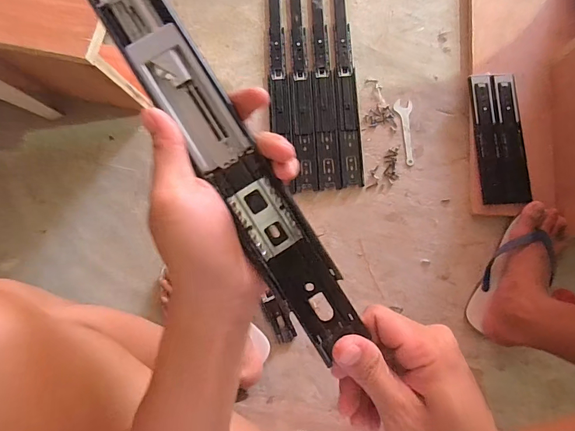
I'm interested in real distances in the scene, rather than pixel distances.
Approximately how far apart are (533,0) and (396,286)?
0.667 meters

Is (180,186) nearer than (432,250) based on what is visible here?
Yes

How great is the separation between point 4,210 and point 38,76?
0.280m

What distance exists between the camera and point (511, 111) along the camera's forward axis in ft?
2.266

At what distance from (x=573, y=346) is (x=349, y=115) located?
0.518 m

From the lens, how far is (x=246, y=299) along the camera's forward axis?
25.0 centimetres

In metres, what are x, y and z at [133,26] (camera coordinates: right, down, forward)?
(-0.103, -0.128, 0.253)

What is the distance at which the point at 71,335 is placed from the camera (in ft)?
1.014

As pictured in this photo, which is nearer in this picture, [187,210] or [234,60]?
[187,210]

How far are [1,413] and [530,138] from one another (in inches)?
33.38

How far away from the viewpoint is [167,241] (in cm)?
23.1

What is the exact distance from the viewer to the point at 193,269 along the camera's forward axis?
0.763 feet

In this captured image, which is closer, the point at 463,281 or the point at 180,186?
the point at 180,186

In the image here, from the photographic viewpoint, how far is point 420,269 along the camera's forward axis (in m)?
0.699

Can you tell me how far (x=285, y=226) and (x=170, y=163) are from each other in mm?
81

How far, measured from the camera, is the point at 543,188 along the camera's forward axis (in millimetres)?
684

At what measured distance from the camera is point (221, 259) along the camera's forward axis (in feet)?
0.762

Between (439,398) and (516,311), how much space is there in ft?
1.432

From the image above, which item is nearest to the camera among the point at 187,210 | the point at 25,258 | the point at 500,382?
the point at 187,210

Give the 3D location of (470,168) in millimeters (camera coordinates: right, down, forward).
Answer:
(360, -92, 709)

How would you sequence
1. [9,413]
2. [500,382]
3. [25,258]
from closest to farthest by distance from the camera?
1. [9,413]
2. [500,382]
3. [25,258]

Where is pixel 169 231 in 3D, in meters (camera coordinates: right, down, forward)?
(-0.068, 0.009, 0.229)

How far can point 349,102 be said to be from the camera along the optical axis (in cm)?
74.6
